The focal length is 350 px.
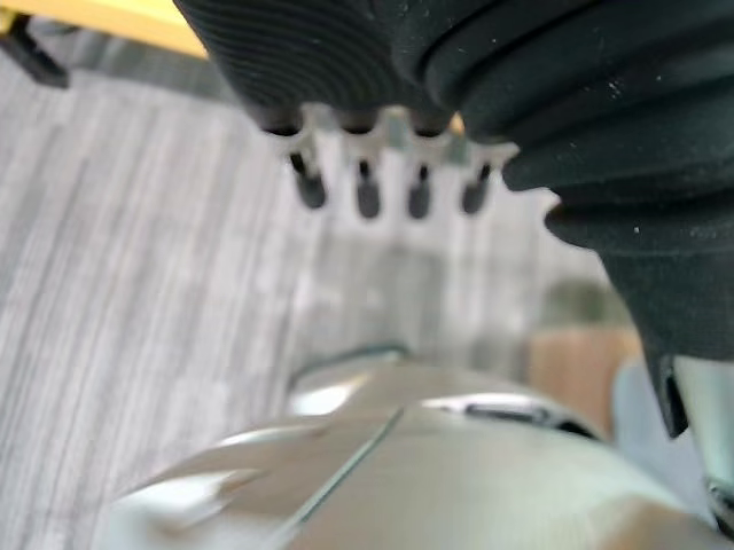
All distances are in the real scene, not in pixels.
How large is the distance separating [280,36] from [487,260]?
0.570 meters

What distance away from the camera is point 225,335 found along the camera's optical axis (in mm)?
516

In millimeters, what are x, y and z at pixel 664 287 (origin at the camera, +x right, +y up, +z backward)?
(63, 0, -77)

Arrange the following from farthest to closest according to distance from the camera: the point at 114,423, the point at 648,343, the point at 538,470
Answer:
the point at 114,423 > the point at 538,470 > the point at 648,343

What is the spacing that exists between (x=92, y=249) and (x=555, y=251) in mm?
742

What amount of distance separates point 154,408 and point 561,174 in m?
0.582

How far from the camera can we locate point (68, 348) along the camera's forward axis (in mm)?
486

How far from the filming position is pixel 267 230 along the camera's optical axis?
54.8 centimetres

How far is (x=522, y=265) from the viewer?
1.978 feet

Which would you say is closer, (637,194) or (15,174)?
(637,194)

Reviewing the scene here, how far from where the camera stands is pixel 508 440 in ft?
0.464

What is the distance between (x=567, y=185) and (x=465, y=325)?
52.0 cm

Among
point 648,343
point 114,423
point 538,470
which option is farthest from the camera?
point 114,423

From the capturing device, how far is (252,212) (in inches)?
21.61

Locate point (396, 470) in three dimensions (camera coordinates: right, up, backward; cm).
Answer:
(0.7, -6.8, -12.8)

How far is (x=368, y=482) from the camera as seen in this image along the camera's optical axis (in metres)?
0.123

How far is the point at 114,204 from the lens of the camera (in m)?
0.524

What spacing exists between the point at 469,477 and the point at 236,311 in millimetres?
471

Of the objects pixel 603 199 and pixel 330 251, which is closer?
pixel 603 199

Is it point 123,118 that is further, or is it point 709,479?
point 123,118

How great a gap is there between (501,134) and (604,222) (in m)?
0.028

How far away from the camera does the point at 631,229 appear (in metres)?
0.066

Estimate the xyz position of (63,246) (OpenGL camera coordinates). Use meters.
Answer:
(-0.459, 0.059, -0.506)
